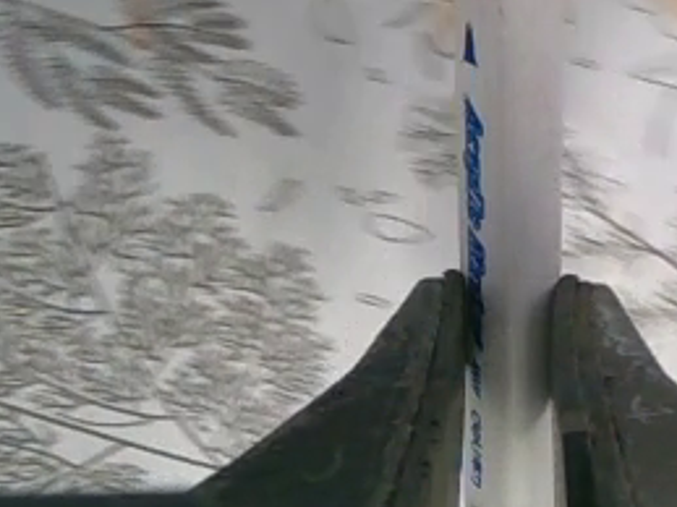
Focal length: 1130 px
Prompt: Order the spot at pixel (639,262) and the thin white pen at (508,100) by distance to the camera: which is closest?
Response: thin white pen at (508,100)

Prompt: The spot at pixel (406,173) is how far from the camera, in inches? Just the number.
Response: 7.8

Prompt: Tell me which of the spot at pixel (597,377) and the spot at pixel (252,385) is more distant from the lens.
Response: spot at pixel (252,385)

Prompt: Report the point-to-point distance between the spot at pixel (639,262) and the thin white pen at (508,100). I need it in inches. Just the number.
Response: 3.7

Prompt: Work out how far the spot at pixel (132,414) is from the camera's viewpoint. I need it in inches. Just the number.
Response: 8.3

